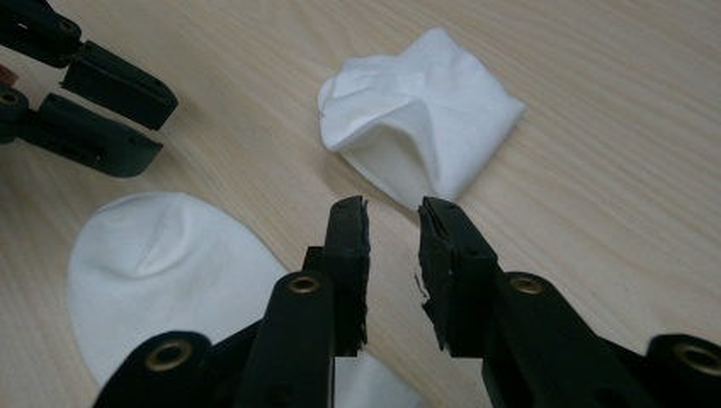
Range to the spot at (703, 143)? 20.0 cm.
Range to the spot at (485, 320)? 7.5 cm.
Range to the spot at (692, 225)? 17.9 cm.
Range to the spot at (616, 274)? 16.7 cm.
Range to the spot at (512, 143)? 19.7 cm.
